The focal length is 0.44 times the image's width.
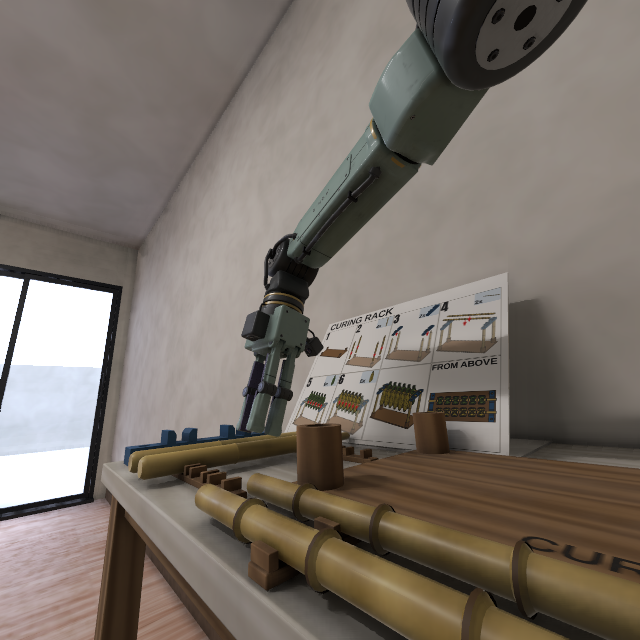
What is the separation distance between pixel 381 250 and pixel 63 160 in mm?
2641

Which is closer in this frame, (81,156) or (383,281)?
(383,281)

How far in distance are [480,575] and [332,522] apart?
0.243 ft

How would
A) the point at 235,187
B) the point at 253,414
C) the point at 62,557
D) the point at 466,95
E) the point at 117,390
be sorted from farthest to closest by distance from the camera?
the point at 117,390, the point at 62,557, the point at 235,187, the point at 253,414, the point at 466,95

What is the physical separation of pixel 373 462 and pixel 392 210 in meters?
0.614

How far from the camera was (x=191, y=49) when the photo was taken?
4.956 feet

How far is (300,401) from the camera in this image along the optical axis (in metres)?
0.655

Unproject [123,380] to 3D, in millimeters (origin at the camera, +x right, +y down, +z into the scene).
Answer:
(-1960, 604, 2976)

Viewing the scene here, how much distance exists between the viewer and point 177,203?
2.384 m

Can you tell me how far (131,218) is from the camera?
285.3 centimetres

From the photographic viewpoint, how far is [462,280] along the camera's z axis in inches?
23.06

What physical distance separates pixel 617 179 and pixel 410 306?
351mm

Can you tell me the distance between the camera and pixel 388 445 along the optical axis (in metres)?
0.435

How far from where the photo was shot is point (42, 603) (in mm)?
1300

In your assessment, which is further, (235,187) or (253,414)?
(235,187)

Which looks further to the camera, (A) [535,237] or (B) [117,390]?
(B) [117,390]

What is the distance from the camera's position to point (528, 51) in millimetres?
205

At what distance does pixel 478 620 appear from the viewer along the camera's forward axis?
0.075m

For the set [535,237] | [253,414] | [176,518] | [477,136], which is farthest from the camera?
[477,136]

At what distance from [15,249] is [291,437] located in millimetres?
3693

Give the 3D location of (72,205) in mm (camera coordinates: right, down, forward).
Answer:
(-2189, -1013, 2639)

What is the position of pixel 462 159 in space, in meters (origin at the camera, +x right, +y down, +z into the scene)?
(0.297, -0.335, 0.623)

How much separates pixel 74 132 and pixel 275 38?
1483 millimetres
